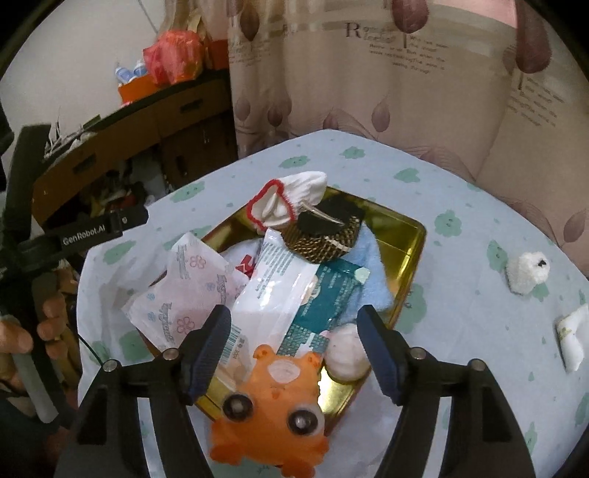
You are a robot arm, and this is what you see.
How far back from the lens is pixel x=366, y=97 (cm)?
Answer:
42 centimeters.
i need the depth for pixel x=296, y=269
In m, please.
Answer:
0.17 meters.
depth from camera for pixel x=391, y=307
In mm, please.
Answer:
160 millimeters.
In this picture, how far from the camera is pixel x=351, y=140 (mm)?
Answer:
469 millimeters.
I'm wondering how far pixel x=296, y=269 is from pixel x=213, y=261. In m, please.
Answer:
0.07 meters.
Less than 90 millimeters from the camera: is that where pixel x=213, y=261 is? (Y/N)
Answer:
N.
